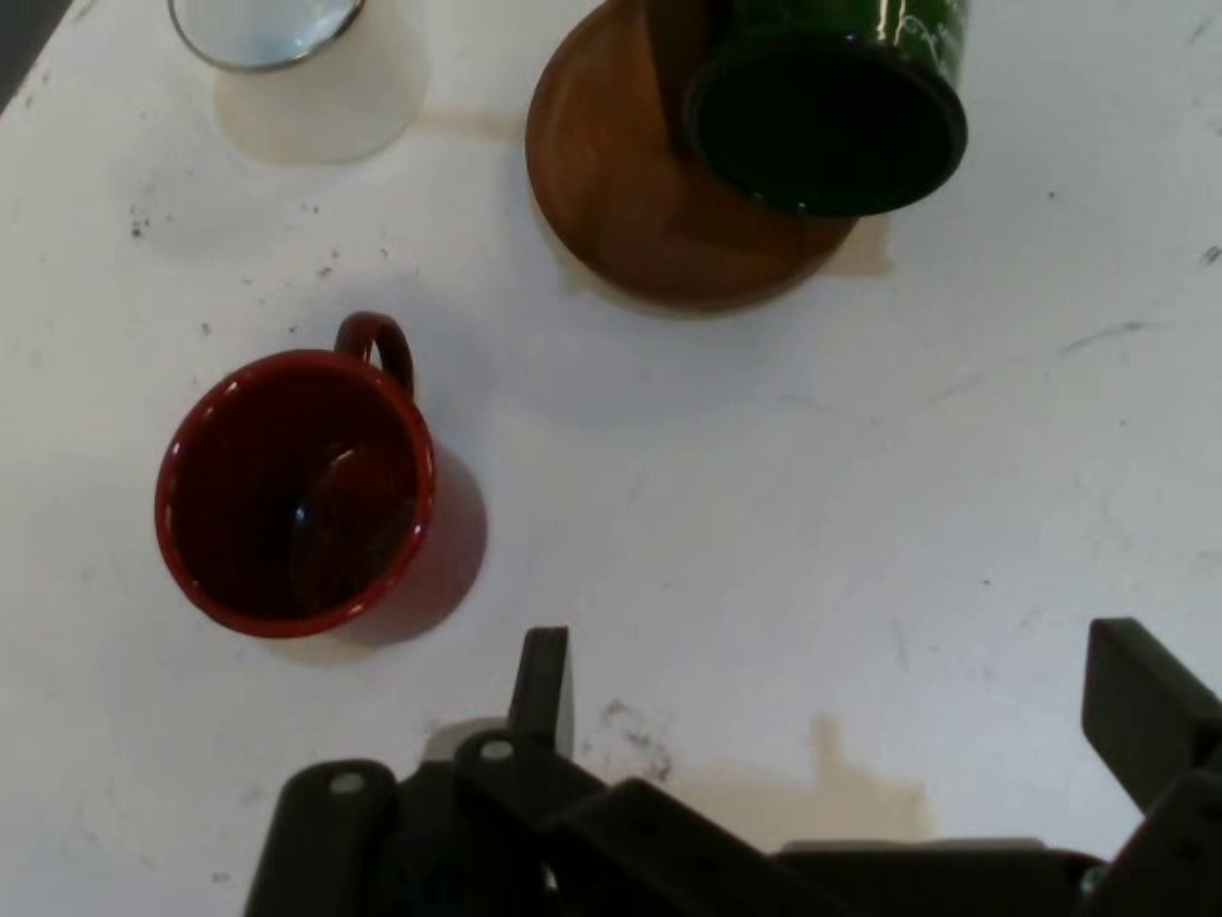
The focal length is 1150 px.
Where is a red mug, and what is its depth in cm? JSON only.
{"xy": [296, 495], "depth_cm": 48.0}
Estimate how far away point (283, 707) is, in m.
0.462
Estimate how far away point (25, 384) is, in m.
0.525
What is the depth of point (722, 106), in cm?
39.0
